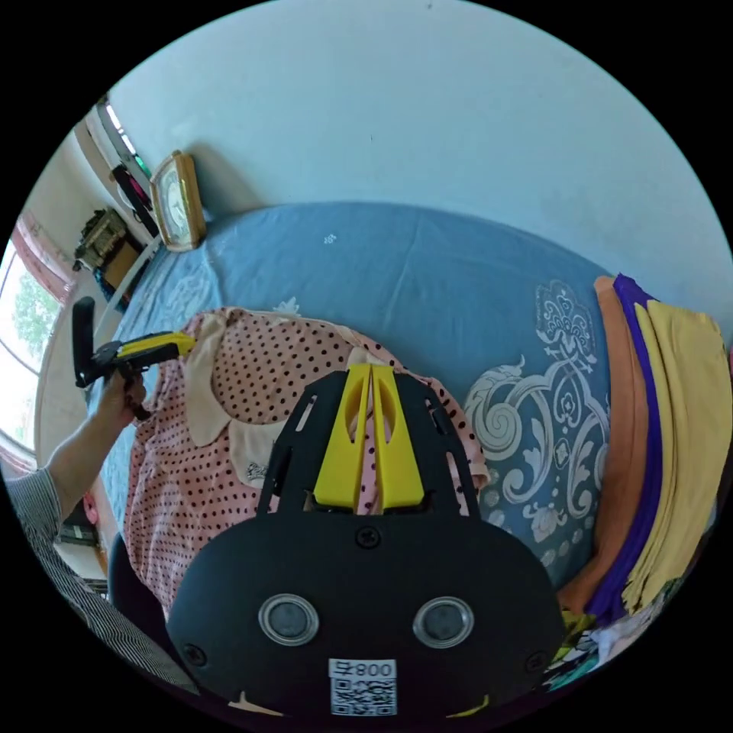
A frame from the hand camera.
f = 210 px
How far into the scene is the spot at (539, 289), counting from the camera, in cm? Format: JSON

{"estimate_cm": 26.7}

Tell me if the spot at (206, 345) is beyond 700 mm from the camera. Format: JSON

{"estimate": false}

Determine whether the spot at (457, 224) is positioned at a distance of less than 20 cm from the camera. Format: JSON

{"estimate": false}

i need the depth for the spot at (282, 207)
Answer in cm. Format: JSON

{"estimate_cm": 50.1}

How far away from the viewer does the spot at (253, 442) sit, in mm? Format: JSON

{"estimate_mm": 264}

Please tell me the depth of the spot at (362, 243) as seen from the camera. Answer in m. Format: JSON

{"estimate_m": 0.359}

